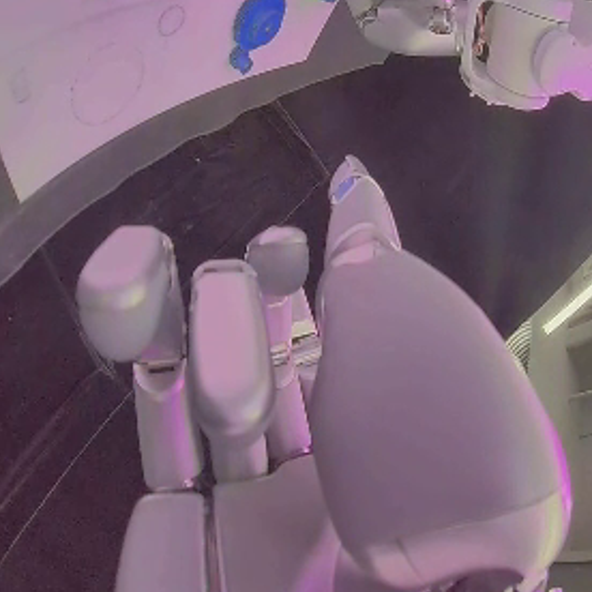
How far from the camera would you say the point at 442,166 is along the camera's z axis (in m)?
0.917

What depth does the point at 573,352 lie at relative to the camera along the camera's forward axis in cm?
189.8

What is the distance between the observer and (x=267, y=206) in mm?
922

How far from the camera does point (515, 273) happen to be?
985 millimetres

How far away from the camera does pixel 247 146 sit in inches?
35.37

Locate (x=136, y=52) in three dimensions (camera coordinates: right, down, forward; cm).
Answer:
(-13.2, -14.3, 18.0)

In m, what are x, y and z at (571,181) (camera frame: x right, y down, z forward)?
(1.018, -0.347, 0.721)

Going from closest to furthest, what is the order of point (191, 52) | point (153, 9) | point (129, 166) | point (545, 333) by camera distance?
point (153, 9), point (191, 52), point (129, 166), point (545, 333)

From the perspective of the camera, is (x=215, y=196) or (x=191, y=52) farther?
(x=215, y=196)

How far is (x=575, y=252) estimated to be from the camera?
2.715ft

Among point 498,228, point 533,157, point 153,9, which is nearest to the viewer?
point 153,9

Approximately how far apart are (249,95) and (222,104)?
5.4 centimetres

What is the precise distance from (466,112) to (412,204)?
1.128ft

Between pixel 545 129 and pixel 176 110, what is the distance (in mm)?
1120

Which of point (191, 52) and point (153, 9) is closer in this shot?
point (153, 9)

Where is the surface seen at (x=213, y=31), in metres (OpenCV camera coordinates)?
(-0.087, -0.191, 0.224)

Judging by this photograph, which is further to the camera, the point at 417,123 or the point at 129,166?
the point at 417,123

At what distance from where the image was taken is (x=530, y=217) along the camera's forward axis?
857mm

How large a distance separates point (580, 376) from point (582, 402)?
0.213 metres

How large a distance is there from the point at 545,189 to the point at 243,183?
3.618ft

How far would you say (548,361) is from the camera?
68.63 inches

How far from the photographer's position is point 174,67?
22.6cm

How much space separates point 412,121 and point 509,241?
558 millimetres
